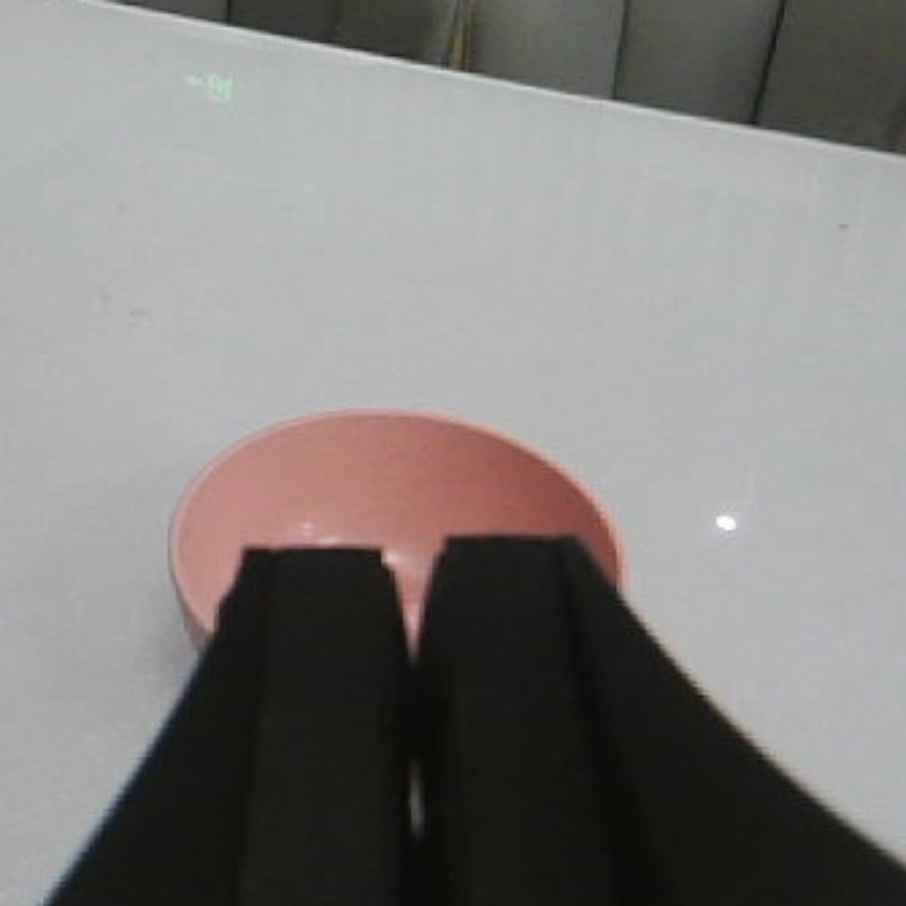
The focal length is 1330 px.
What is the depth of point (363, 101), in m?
0.862
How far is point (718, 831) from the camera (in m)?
0.073
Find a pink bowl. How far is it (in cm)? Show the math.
Location: (393, 480)
Endpoints: (173, 525), (606, 520)
Apparent size = √((606 - 173)² + (525 - 520)²) = 433 px
True size ≈ 13.4 cm
Depth = focal length · true size / apparent size = 1330 · 13.4 / 433 = 41.2 cm
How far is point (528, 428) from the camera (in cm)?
55.2
